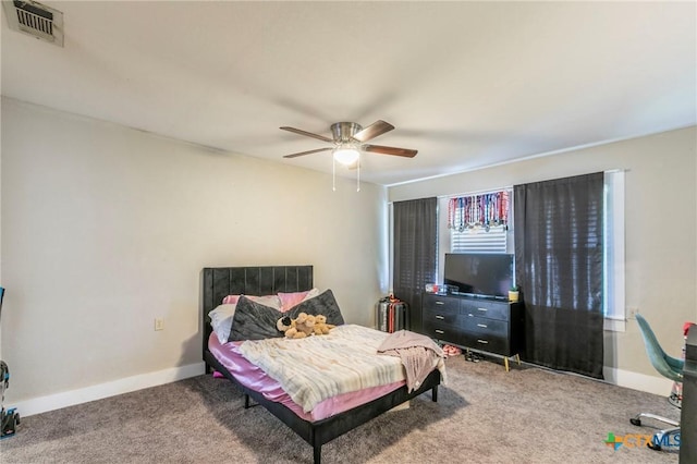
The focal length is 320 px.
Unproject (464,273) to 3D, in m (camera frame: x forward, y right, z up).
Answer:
(4.64, 1.69, -0.61)

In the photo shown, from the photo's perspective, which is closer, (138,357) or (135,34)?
(135,34)

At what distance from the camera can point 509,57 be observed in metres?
1.99

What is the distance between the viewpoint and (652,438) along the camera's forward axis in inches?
92.8

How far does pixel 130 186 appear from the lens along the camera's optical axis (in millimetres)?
3248

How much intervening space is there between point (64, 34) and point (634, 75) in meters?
3.60

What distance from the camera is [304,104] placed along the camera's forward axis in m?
2.63

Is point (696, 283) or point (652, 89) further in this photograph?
point (696, 283)

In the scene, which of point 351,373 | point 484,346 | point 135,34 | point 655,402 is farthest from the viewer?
point 484,346

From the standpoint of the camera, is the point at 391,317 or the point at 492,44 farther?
the point at 391,317

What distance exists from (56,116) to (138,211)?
1.05 m

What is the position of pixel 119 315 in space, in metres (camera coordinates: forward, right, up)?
(3.15, -2.26, -0.82)

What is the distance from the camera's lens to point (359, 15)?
1653 mm

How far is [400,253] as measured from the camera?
564 cm

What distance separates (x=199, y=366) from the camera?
362 centimetres

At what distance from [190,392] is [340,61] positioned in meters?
3.28

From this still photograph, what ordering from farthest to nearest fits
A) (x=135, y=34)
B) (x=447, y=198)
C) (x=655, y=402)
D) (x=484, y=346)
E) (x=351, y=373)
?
(x=447, y=198)
(x=484, y=346)
(x=655, y=402)
(x=351, y=373)
(x=135, y=34)

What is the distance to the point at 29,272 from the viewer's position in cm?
273

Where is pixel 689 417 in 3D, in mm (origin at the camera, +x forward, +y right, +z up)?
(1217, 1301, -708)

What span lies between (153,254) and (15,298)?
105cm

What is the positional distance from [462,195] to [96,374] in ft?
16.0

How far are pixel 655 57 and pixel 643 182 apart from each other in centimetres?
193

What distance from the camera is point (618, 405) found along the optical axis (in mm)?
2963
